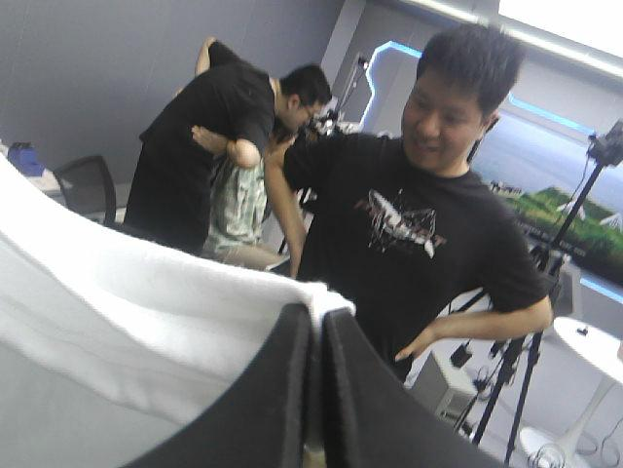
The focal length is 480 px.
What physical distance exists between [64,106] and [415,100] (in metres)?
2.35

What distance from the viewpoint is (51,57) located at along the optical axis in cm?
238.6

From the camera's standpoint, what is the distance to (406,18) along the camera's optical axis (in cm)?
490.7

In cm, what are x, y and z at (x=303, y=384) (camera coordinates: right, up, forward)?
(-0.1, -3.1, 8.6)

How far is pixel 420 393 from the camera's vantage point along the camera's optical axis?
8.837ft

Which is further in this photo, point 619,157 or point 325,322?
point 619,157

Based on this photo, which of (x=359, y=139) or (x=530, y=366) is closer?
(x=359, y=139)

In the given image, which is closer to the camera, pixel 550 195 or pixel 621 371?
pixel 621 371

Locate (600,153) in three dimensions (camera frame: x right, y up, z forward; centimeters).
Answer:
(102.7, 20.5, 172.3)

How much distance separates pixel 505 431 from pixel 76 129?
2883 millimetres

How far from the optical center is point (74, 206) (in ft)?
6.67

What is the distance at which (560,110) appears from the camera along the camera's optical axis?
4.40 metres

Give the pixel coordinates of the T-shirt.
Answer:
(127, 312)

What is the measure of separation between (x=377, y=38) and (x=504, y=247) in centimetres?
450.2

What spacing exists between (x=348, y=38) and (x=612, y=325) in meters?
3.71

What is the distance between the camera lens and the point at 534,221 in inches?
177.88

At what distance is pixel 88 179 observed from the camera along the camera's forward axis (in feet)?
7.03

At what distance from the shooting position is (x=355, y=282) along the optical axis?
0.99 m
